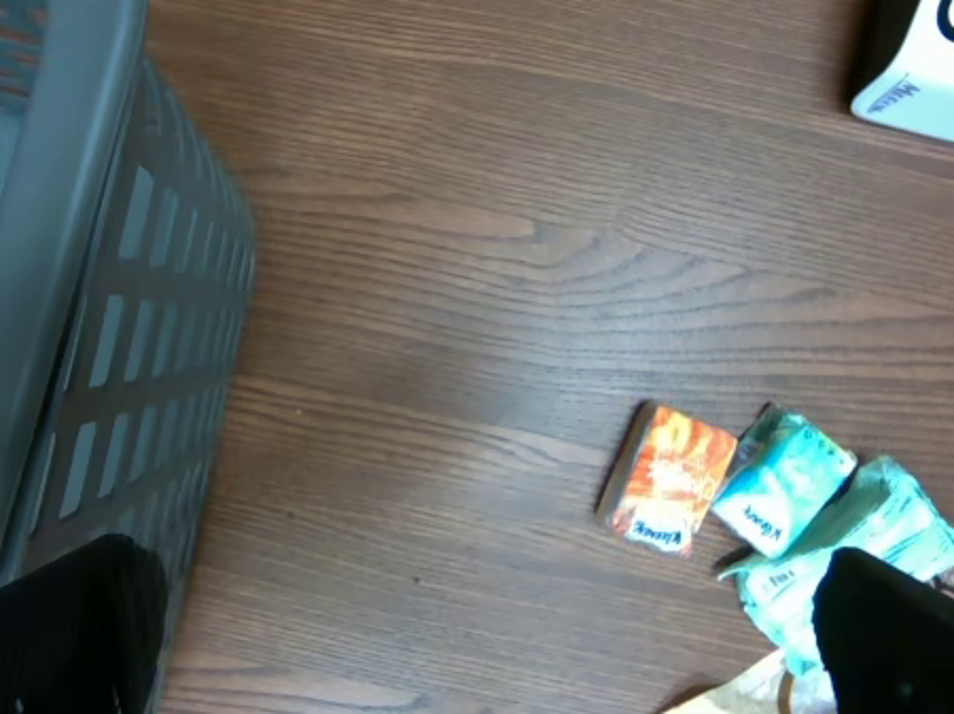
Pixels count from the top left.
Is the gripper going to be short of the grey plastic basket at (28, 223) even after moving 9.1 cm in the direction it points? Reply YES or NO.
NO.

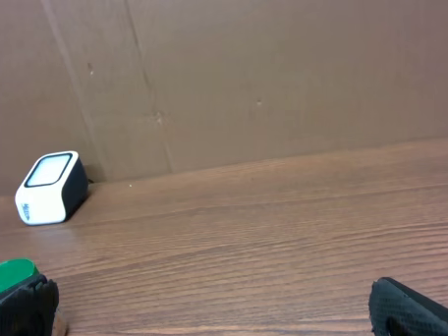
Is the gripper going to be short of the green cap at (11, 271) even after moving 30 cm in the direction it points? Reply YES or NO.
NO.

